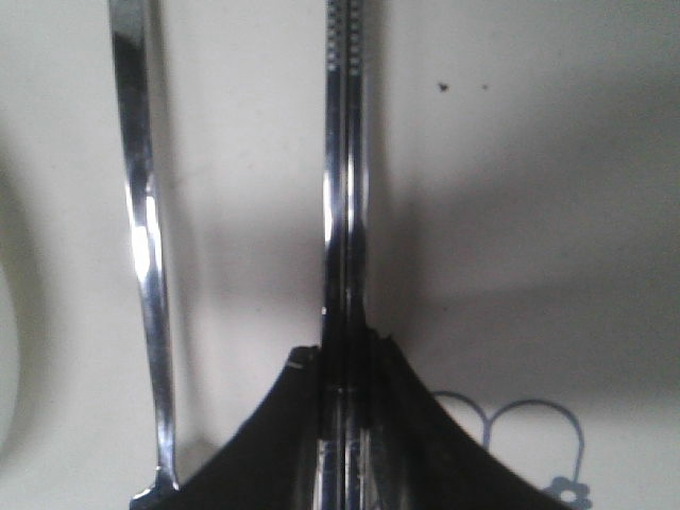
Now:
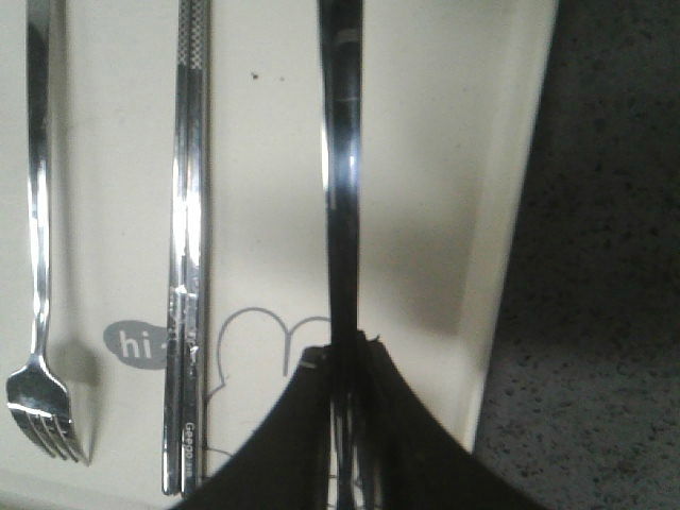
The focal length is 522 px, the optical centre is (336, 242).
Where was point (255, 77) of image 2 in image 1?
[444, 87]
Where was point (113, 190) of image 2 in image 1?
[242, 256]
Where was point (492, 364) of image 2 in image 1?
out of view
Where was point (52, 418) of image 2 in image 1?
out of view
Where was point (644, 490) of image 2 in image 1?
out of view
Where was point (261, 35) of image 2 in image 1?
[453, 27]
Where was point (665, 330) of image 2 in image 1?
out of view
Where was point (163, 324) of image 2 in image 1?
hidden
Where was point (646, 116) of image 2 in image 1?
out of view
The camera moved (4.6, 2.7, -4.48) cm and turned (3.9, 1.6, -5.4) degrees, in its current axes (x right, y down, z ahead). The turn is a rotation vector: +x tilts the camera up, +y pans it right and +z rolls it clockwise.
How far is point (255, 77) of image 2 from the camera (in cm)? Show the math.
Same point in image 1: (444, 87)
Lens distortion: small
Without the rotation = (444, 87) rotated by (-3.9, -1.6, 5.4) degrees = (439, 136)
Disparity in x = 439 - 255 = 184 px
Pixels from centre = 439 - 336 = 103 px
Depth = (focal length * move right - pixels from centre * move ahead) / disparity = (522 * 4.6 - 103 * (-4.48)) / 184 = (2401.2 - (-461.44)) / 184 = 2862.64 / 184 = 15.6 cm
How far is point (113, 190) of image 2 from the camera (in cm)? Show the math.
Same point in image 1: (242, 256)
Lens distortion: small
Without the rotation = (242, 256) rotated by (-3.9, -1.6, 5.4) degrees = (224, 282)
Disparity in x = 224 - 113 = 111 px
Pixels from centre = 224 - 336 = -112 px
Depth = (focal length * move right - pixels from centre * move ahead) / disparity = (522 * 4.6 - (-112) * (-4.48)) / 111 = (2401.2 - 501.76) / 111 = 1899.44 / 111 = 17.1 cm
